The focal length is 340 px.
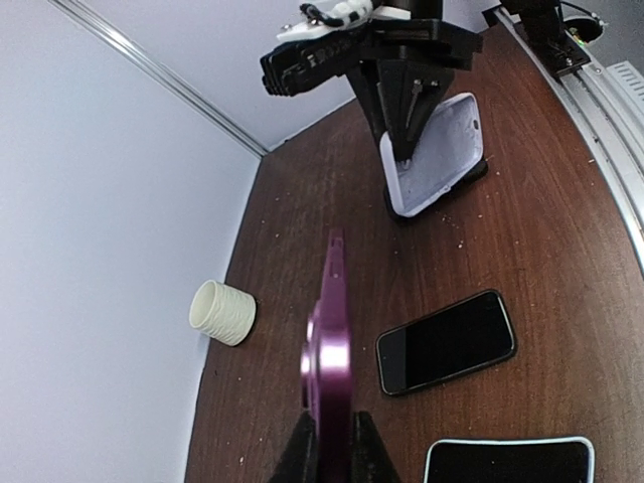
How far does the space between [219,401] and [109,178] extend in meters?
0.501

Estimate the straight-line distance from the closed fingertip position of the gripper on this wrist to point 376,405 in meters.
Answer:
0.283

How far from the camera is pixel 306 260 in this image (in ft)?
1.825

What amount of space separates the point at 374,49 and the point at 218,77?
728 millimetres

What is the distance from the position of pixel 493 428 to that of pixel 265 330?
1.267 ft

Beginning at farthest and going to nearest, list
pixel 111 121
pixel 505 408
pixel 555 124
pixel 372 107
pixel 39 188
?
pixel 111 121, pixel 39 188, pixel 555 124, pixel 505 408, pixel 372 107

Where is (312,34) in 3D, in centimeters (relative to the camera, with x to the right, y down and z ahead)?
(-1.0, -11.3, 15.1)

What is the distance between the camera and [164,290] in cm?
63.7

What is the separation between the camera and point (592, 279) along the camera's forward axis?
0.827 ft

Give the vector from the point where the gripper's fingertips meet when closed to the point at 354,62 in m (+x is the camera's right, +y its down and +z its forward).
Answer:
(0.014, -0.173, 0.099)

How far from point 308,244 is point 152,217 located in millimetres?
361

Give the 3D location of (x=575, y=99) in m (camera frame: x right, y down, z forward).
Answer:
(0.324, -0.203, 0.339)

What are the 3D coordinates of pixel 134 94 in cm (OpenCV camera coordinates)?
(-48.8, -39.2, 68.1)

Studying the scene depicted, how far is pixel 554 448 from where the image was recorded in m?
0.202

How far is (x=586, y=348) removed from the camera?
23.1cm

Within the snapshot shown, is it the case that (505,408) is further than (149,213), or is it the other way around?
(149,213)

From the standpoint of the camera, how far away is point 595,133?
0.999ft

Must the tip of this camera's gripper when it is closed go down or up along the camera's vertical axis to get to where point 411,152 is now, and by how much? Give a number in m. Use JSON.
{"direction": "up", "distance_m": 0.131}

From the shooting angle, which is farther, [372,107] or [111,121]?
[111,121]

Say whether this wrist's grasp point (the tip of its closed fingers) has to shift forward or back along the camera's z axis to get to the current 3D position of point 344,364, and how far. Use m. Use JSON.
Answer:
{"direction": "back", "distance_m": 0.029}

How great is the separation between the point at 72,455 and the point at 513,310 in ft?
2.263

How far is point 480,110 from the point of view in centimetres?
44.8

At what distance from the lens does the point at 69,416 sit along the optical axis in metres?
0.413

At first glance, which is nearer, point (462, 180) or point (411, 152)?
point (411, 152)

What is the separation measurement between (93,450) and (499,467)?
0.614 m

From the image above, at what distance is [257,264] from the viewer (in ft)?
2.154

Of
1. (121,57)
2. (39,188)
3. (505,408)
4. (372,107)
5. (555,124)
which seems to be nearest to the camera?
(372,107)
